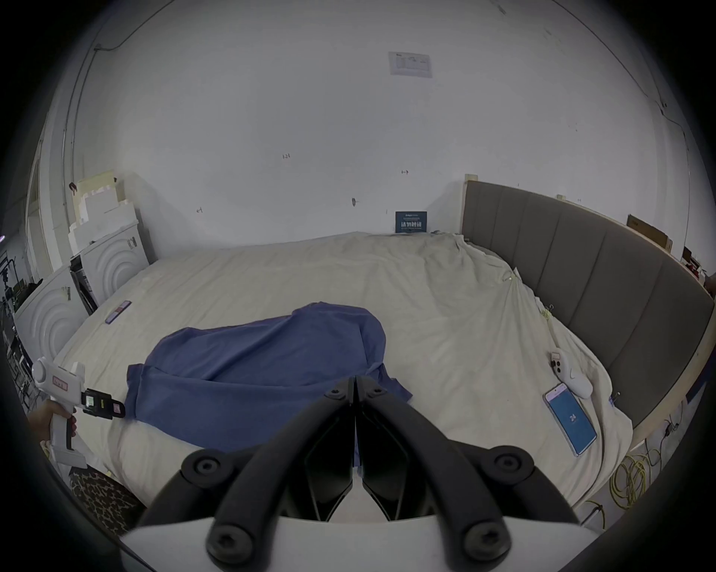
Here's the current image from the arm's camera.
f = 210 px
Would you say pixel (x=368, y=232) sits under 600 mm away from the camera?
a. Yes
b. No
b
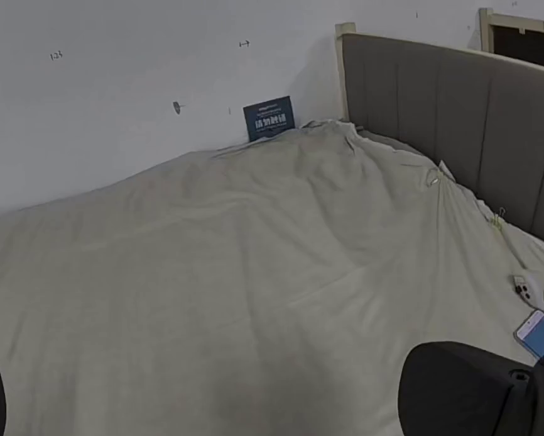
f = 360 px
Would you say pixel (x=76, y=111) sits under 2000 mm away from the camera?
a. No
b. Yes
b
